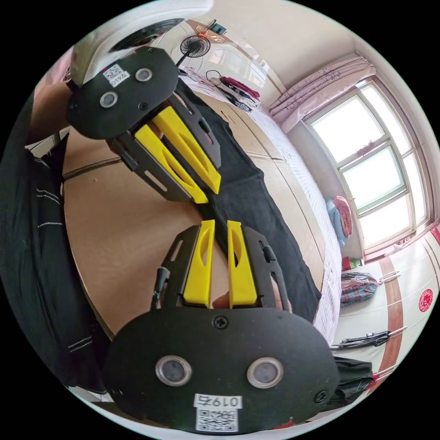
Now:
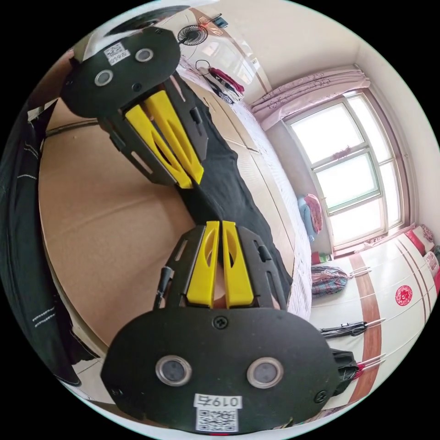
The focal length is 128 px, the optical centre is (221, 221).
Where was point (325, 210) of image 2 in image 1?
[354, 211]
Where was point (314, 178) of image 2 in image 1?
[341, 178]
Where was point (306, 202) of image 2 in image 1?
[335, 205]
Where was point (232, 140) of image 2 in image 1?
[255, 154]
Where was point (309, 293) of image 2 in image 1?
[338, 302]
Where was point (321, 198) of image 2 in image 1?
[350, 199]
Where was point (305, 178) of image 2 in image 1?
[332, 179]
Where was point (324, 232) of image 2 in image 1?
[355, 236]
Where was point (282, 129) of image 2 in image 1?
[303, 129]
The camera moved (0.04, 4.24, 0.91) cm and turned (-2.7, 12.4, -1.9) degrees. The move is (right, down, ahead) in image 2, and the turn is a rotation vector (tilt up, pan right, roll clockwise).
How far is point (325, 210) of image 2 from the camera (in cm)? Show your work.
In image 1: (354, 211)
Lens distortion: too large to triangulate
Estimated depth ≈ 229.8 cm
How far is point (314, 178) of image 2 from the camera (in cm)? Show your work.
In image 1: (341, 178)
Lens distortion: too large to triangulate
Estimated depth ≈ 221.0 cm
